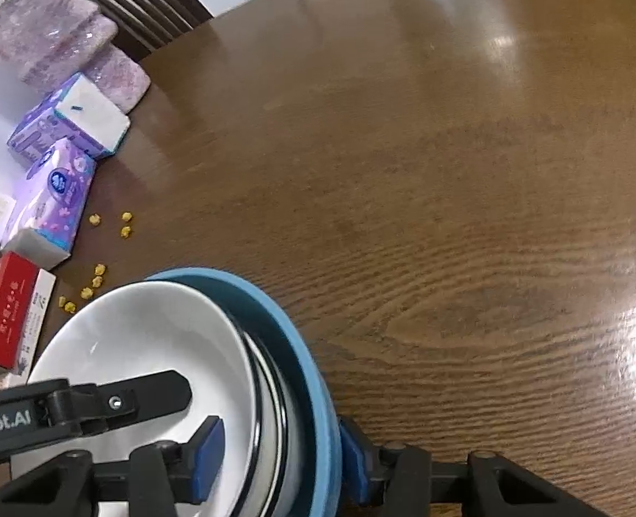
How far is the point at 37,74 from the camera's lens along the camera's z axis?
0.38 metres

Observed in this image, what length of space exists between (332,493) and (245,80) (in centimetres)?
38.4

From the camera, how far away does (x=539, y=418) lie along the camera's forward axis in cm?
14.5

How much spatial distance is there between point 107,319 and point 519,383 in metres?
0.17

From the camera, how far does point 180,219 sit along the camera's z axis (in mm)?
304

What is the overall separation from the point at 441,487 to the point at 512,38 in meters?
0.33

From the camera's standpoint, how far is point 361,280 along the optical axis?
0.700ft

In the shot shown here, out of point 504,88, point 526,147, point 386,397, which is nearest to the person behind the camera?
point 386,397

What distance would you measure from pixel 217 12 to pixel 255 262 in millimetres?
1379

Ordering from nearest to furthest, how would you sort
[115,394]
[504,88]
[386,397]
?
[115,394] < [386,397] < [504,88]

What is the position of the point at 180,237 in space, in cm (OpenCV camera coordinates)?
(-10.1, -1.7, 29.2)

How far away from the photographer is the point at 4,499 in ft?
0.17

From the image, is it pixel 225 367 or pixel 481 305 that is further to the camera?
pixel 481 305

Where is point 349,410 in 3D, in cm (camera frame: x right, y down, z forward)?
(1.5, 6.9, 17.9)

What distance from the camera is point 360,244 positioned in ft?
0.74

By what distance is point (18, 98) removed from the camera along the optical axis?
17.20 inches

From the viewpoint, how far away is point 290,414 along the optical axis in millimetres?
119

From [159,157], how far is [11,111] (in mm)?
290

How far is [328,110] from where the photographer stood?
0.989 ft

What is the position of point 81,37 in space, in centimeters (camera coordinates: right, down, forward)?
(-26.9, -28.3, 38.1)

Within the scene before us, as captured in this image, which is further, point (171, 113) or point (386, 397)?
point (171, 113)

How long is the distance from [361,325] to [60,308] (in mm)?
285

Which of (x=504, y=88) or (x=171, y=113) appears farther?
(x=171, y=113)
